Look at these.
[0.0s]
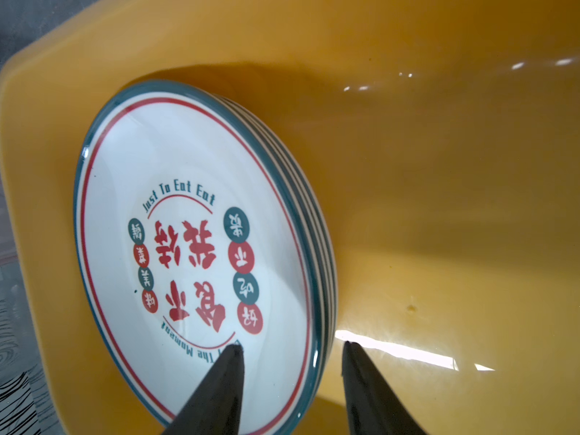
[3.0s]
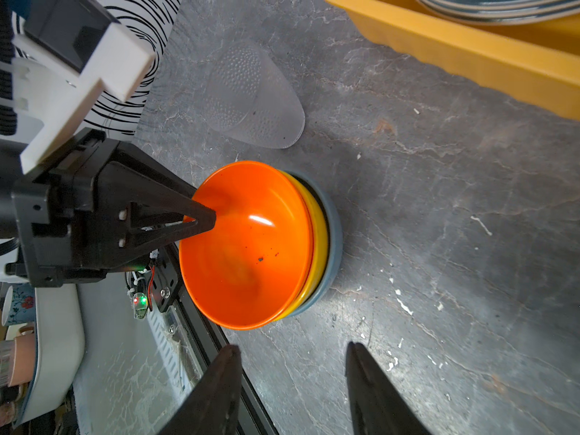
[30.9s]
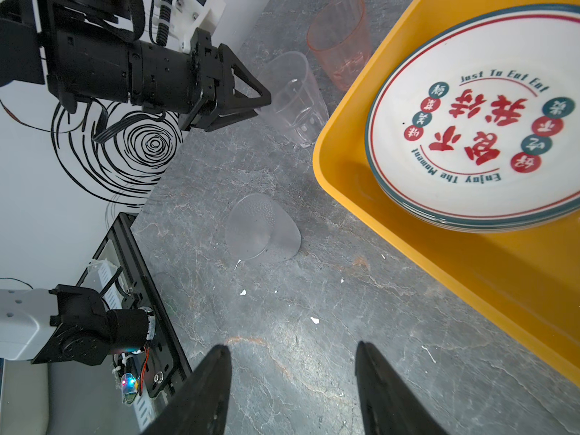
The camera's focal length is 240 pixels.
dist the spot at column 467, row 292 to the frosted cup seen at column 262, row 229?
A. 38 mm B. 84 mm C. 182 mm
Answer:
C
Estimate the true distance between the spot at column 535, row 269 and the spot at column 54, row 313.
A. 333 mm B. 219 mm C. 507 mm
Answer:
C
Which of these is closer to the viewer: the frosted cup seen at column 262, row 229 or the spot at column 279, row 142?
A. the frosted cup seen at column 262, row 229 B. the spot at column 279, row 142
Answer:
A
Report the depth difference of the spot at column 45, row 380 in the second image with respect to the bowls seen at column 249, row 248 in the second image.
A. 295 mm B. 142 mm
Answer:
A
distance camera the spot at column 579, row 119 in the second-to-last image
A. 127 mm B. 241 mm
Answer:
A
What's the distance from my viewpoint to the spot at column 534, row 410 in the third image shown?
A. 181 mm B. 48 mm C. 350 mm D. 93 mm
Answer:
A
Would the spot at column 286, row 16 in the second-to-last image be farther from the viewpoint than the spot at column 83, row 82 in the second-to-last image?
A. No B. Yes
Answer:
B
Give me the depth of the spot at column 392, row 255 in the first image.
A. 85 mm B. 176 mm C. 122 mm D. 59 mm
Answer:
C
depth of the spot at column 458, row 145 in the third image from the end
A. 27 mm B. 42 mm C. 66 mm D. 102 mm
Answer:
D
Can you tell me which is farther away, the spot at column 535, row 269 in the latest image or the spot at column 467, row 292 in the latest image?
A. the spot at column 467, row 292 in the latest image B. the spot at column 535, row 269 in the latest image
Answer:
B
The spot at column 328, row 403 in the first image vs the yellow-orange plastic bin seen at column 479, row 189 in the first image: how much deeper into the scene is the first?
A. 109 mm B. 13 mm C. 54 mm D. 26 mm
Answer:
C
